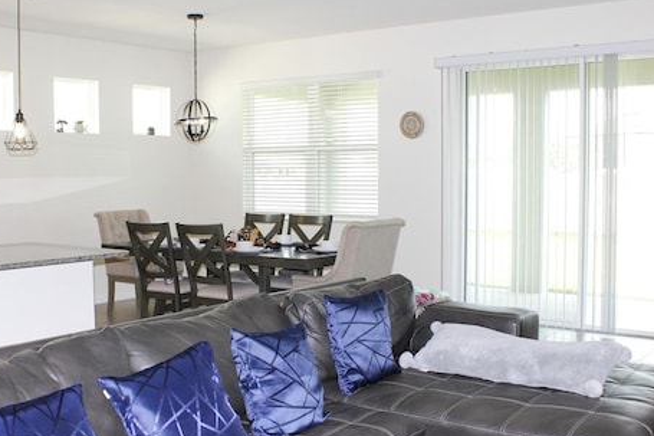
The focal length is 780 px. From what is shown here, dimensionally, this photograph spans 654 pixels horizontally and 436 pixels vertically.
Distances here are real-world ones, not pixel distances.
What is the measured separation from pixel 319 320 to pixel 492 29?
14.4 feet

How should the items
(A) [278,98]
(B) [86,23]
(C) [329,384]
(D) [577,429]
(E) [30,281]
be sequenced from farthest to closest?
(A) [278,98] > (B) [86,23] > (E) [30,281] > (C) [329,384] > (D) [577,429]

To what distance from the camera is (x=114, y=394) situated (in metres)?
2.29

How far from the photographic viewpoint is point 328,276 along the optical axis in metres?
5.76

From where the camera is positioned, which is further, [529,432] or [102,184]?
[102,184]

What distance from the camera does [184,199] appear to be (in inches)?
355

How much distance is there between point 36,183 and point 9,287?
3382mm

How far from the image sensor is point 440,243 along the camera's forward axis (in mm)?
7325

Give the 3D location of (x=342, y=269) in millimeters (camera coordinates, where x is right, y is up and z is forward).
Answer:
(113, -371, 5609)

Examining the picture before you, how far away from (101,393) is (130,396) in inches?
5.4

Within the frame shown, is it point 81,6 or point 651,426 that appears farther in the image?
point 81,6

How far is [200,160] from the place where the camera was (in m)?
9.06

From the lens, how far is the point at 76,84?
26.3 feet

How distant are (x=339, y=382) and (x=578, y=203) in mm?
3959

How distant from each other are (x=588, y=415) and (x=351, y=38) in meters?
5.54

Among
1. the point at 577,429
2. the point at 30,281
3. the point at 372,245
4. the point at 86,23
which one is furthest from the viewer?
the point at 86,23

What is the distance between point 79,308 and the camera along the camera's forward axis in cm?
470

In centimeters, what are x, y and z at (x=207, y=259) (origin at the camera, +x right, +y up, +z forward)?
(-91, -32, 595)

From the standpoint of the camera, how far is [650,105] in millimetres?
7709

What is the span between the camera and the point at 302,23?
23.7 ft

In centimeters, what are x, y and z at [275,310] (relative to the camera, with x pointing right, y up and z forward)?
(-22, -38, 326)

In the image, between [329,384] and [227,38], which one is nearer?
[329,384]

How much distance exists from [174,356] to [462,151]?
199 inches
